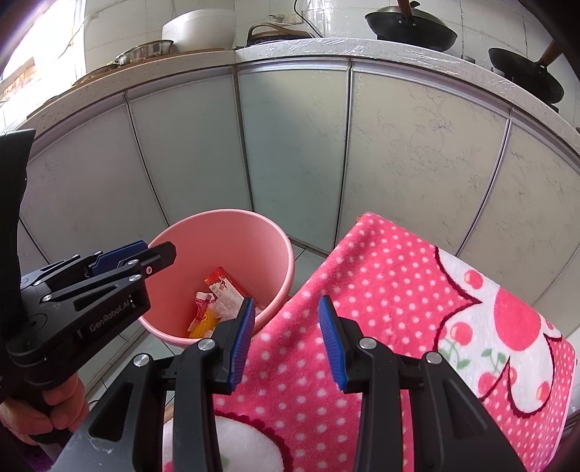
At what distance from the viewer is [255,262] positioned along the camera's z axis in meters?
0.381

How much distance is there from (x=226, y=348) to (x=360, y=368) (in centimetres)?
5.1

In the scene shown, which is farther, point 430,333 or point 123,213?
point 123,213

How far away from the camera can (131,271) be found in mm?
100

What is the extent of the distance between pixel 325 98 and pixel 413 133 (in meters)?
0.233

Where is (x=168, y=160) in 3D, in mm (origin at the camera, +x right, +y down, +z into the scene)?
(-325, -231, 507)

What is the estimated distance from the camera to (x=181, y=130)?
0.498m

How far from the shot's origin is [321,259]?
0.860m

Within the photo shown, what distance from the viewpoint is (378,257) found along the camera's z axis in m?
0.251

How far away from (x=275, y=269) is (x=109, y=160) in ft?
1.493

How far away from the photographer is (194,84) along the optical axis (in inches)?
17.84

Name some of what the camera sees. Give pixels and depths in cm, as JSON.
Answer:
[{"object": "pink polka-dot towel", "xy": [399, 276], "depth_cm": 23.1}]

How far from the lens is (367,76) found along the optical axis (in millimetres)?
378

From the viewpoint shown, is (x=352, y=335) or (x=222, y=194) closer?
(x=352, y=335)

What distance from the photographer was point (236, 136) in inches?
26.67

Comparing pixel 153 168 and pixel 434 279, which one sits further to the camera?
pixel 153 168

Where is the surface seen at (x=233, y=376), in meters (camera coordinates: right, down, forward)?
(-0.019, 0.046, 0.067)

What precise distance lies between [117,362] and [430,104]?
1158mm
